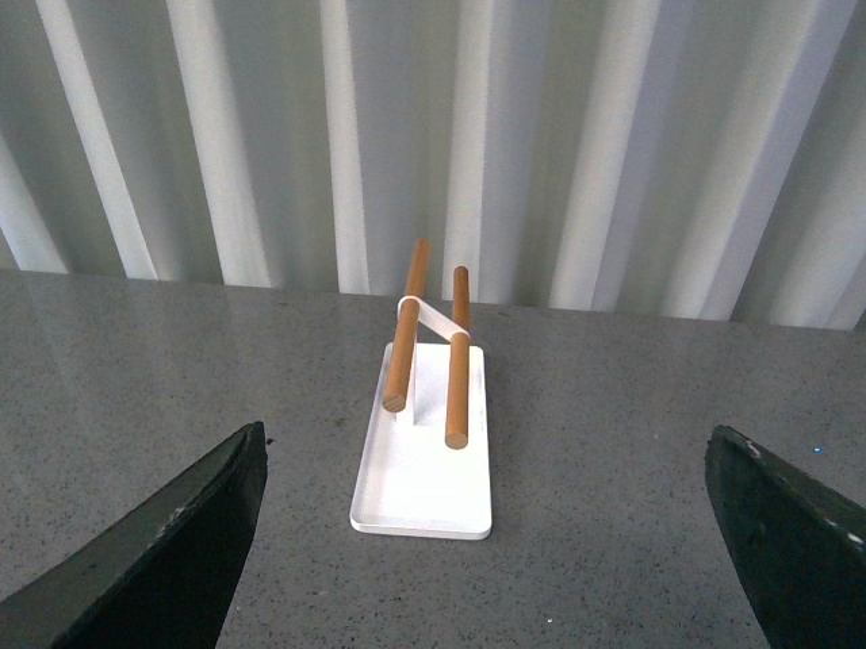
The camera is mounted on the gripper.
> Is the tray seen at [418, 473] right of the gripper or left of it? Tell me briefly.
My answer: left.
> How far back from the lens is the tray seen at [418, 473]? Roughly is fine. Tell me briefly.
Somewhere near 18 inches.
